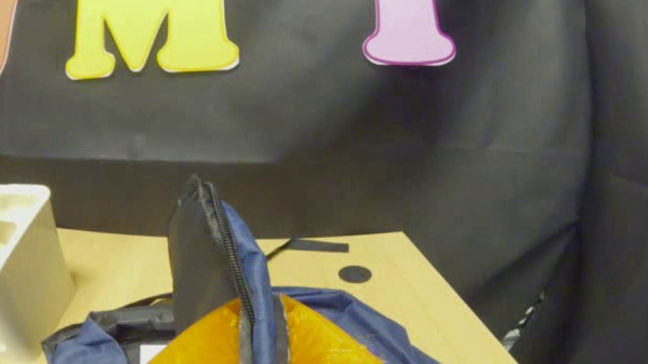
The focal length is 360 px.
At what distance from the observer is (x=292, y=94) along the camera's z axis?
581mm

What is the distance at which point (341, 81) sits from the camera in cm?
57.6

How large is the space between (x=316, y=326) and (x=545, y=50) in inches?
28.69

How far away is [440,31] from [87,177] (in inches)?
28.92

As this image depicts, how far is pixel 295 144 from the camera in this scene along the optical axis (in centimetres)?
61.0

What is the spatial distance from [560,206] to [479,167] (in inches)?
9.49

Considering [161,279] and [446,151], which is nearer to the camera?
[161,279]

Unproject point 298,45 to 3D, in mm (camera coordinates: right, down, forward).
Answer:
(-36, -260, 558)

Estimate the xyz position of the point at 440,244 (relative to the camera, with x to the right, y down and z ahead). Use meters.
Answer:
(0.254, 0.149, 0.723)

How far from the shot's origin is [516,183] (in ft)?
2.158

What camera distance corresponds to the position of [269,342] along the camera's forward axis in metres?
0.103

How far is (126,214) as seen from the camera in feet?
2.079

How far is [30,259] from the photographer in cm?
30.5

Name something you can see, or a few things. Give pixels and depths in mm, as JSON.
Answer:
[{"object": "bag", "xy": [91, 354], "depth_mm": 281}, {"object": "bookshelf", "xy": [4, 258], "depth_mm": 247}]

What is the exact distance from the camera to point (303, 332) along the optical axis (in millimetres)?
113

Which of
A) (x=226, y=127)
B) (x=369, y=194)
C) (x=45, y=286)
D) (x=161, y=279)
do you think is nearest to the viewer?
(x=45, y=286)

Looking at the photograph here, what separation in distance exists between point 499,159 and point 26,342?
0.827m

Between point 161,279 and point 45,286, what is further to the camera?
point 161,279
